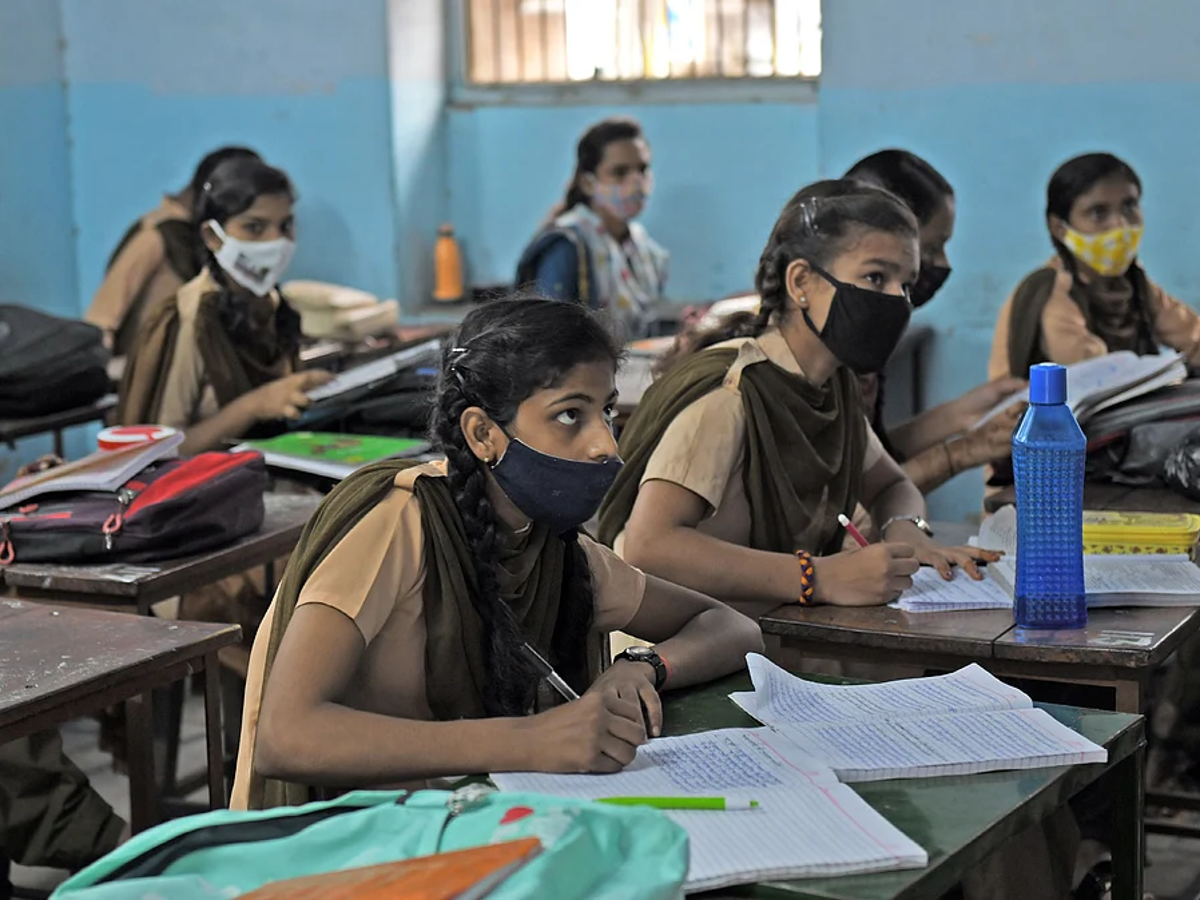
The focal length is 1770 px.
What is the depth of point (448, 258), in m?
6.578
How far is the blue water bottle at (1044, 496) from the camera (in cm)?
236.5
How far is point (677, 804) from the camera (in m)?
1.718
